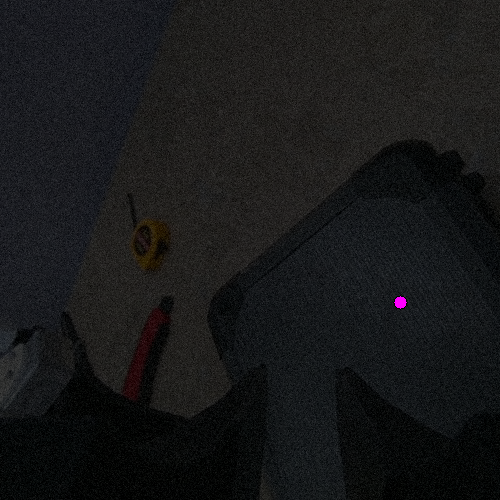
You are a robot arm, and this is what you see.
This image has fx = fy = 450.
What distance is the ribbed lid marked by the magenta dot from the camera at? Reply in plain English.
10.2 inches.
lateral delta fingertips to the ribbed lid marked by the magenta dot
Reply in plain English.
I'd say 2.2 inches right.
